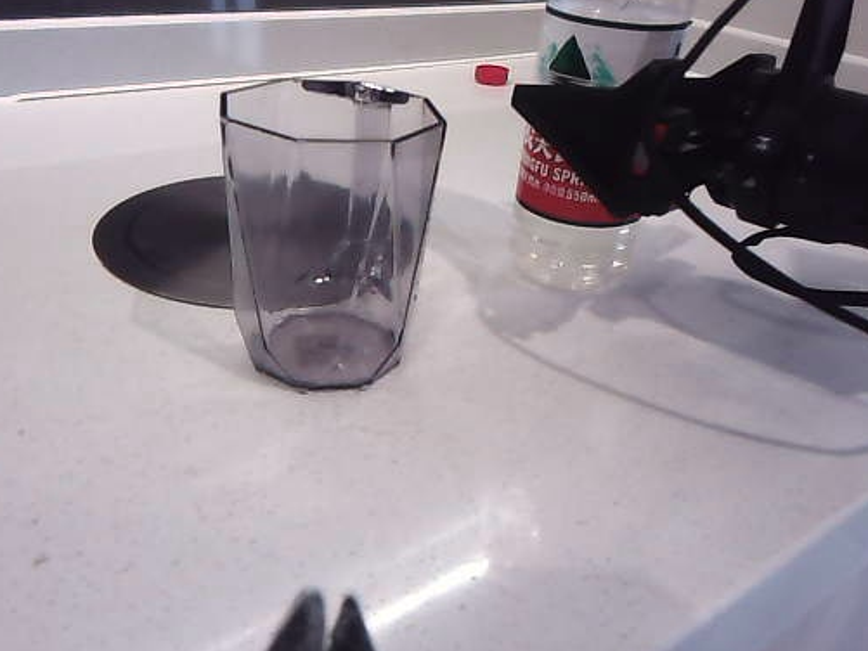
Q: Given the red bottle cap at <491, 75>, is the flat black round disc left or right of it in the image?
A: left
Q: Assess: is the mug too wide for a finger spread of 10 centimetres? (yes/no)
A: no
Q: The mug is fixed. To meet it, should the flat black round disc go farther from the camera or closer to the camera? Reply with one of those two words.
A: closer
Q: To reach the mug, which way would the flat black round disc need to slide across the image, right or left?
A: right
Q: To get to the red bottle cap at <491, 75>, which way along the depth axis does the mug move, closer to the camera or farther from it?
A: farther
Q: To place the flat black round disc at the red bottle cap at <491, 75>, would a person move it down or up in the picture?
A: up
